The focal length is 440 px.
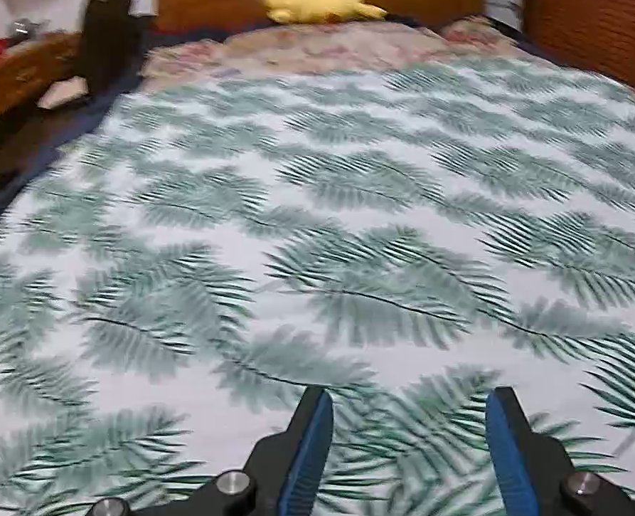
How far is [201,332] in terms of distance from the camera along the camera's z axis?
0.333 m

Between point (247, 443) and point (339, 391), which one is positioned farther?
point (339, 391)

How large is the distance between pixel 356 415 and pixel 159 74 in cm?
139.8

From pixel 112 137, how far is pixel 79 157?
8.7 cm

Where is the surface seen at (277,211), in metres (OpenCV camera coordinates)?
(-0.045, -0.051, 0.482)

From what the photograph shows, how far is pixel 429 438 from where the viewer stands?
0.231 metres

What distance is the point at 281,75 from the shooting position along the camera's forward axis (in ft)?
3.530

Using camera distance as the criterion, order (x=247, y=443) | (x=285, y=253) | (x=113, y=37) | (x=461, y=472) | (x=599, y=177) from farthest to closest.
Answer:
(x=113, y=37)
(x=599, y=177)
(x=285, y=253)
(x=247, y=443)
(x=461, y=472)

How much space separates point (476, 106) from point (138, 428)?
756 millimetres

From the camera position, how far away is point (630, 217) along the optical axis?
0.418 meters

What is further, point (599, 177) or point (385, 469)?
point (599, 177)

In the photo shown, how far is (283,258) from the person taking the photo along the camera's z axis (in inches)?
15.95

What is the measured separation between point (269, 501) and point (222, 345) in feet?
0.822

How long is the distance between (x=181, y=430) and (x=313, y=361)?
0.104m

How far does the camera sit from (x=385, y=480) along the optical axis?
0.685 ft

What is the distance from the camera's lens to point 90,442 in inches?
9.53

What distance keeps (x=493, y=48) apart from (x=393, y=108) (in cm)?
89.6

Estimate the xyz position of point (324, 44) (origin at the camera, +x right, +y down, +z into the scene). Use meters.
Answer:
(-0.006, -0.745, 1.407)

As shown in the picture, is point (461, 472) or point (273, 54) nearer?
point (461, 472)

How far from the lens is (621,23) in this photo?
93.3 cm

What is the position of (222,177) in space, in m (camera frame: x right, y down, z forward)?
(-0.130, -0.107, 0.571)

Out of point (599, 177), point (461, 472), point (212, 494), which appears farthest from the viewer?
point (599, 177)

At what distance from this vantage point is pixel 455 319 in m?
0.316
